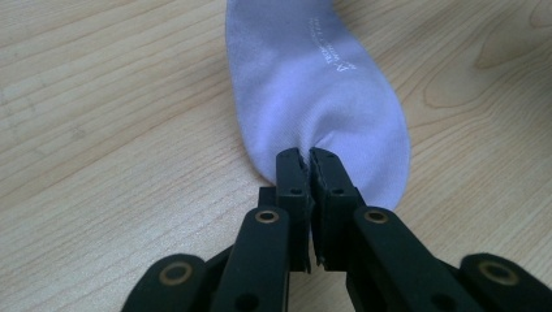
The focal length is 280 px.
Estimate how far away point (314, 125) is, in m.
0.101
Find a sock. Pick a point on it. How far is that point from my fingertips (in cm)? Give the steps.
Where the fingertips would meet: pixel (300, 174), depth ≈ 11.4 cm
Sock: pixel (315, 96), depth ≈ 10.5 cm
Forward = object depth − fingertip depth = 10.5 − 11.4 = -0.9 cm
Right of the fingertips ≈ 0.5 cm
Down from the fingertips ≈ -2.9 cm
Total distance = √(forward² + right² + down²) = √((-0.9)² + 0.5² + (-2.9)²) = 3.1 cm
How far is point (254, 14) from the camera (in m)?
0.106
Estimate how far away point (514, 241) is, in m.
0.117
